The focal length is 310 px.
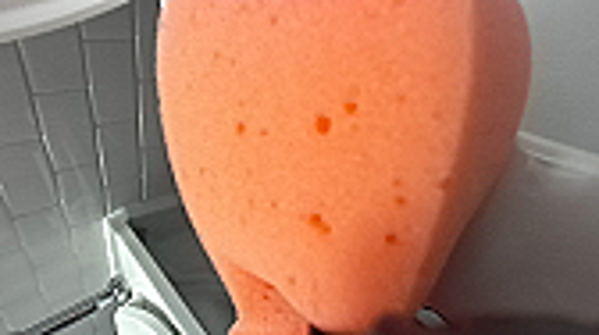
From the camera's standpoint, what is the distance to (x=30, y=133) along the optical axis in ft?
1.632

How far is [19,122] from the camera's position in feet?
1.573

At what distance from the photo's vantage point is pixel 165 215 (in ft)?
2.570

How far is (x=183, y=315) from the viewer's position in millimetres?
579

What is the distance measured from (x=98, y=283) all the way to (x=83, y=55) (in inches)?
23.62

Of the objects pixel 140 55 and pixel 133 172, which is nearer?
pixel 140 55

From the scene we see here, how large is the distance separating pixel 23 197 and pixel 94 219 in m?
0.150

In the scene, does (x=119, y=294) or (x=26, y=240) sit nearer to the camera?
(x=26, y=240)

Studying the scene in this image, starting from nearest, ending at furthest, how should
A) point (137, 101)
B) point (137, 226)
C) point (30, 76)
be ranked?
point (30, 76) < point (137, 101) < point (137, 226)

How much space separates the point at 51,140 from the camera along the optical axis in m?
0.526

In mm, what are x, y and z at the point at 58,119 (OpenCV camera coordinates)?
(-386, -85, 514)

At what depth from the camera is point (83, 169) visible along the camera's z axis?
0.596m

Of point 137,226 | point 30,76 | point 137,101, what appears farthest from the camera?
point 137,226

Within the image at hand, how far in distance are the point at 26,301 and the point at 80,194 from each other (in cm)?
29.7

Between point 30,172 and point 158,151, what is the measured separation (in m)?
0.225

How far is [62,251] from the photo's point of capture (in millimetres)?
671

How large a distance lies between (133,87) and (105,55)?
7.4 centimetres

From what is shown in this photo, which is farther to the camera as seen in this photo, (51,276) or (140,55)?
(51,276)

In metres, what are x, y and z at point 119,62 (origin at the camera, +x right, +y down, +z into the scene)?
(-0.290, -0.183, 0.524)

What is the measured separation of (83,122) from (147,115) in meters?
0.113

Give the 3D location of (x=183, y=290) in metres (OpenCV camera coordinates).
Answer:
(-0.245, 0.275, 0.709)

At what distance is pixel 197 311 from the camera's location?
65.4cm

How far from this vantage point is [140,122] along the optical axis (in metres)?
0.618
